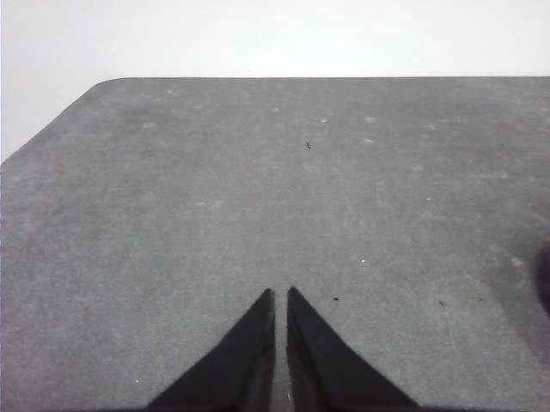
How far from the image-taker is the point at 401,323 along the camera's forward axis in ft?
0.843

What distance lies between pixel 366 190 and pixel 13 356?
311 mm

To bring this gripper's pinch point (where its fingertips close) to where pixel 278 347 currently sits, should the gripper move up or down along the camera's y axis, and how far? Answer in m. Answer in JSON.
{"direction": "down", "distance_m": 0.058}

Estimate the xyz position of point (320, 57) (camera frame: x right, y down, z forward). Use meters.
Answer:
(0.068, -0.263, 0.688)

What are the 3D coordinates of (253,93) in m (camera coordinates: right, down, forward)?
(-0.046, -0.185, 0.634)

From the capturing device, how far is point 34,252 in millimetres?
311

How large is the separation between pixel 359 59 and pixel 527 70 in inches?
12.38

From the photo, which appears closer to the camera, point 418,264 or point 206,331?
point 206,331

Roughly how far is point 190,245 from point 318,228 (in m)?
0.109

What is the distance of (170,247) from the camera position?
1.040 ft

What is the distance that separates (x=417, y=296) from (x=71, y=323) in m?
0.233

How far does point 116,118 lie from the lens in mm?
543

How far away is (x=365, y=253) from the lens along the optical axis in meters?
0.313

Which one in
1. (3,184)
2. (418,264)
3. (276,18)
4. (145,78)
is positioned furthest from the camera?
(145,78)

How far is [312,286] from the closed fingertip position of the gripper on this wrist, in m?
0.164

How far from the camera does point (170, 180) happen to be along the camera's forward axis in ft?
1.325

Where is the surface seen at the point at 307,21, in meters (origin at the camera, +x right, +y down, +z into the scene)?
(0.043, -0.309, 0.654)

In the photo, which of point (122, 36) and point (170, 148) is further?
point (122, 36)

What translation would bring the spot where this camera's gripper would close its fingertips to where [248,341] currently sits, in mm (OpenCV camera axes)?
(-8, 1, -34)

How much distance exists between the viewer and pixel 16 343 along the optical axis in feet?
0.793

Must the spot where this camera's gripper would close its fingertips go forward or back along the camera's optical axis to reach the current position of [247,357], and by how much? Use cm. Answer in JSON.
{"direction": "back", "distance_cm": 4.1}

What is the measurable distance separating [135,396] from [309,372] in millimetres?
177

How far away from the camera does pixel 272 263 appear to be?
30.3 centimetres

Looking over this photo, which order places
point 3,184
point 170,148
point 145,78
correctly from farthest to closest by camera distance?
1. point 145,78
2. point 170,148
3. point 3,184

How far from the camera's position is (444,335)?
0.249 meters

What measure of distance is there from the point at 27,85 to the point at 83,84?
96 mm

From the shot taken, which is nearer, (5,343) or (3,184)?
(5,343)
